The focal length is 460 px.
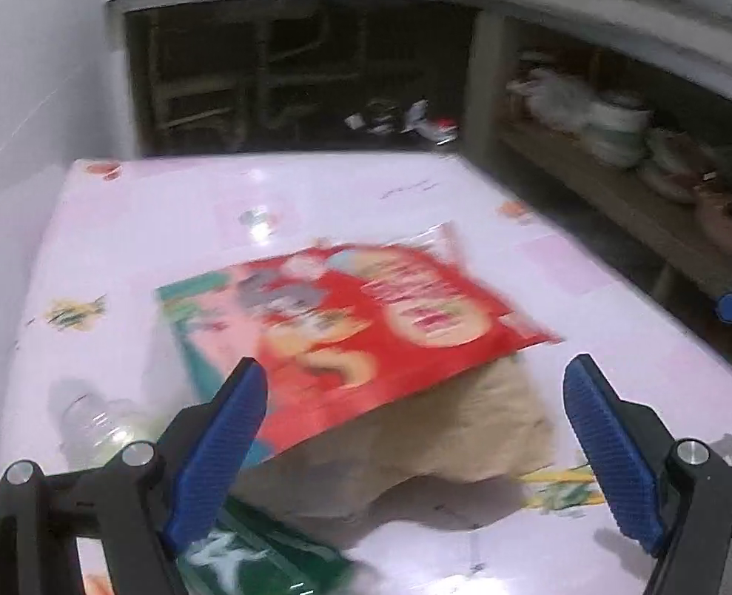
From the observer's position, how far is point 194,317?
0.685 ft

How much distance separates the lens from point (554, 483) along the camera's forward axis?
10.34 inches

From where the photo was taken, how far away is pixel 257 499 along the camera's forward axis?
0.682ft

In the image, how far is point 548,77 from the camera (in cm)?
98.8

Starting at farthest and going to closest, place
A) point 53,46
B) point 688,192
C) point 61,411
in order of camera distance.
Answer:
point 688,192 → point 53,46 → point 61,411

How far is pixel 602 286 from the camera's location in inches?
16.66

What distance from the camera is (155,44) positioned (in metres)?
1.26

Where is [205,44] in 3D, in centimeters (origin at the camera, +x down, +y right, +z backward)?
(-85.8, -59.1, -134.5)

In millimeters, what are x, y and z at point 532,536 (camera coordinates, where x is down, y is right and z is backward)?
(148, 95, -235)

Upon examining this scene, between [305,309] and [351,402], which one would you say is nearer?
[351,402]

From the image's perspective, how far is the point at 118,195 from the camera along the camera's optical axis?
1.699ft

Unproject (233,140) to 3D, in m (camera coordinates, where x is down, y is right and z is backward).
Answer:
(-0.578, -0.513, -1.597)

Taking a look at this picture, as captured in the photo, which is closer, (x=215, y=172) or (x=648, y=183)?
(x=215, y=172)

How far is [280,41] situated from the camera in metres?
1.31

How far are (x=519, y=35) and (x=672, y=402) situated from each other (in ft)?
3.45

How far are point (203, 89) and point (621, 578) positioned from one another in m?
1.72

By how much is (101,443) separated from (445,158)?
0.59 m

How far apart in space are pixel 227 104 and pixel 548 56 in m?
1.12

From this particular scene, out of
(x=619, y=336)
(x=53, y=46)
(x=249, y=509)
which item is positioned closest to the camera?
(x=249, y=509)

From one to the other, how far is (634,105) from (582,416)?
105.1 cm

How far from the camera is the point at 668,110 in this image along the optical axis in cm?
103.5

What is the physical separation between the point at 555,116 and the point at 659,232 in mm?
459

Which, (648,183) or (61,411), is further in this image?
(648,183)
